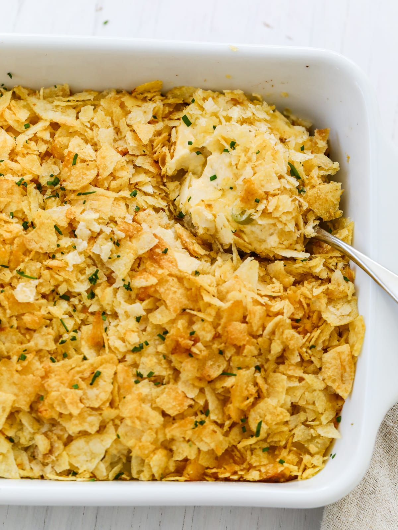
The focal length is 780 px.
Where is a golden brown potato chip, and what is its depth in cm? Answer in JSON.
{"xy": [338, 369], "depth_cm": 37.6}
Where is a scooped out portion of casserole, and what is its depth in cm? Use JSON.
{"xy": [251, 175], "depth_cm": 38.1}
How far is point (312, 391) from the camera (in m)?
0.378
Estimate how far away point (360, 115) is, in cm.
39.3
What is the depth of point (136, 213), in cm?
39.3
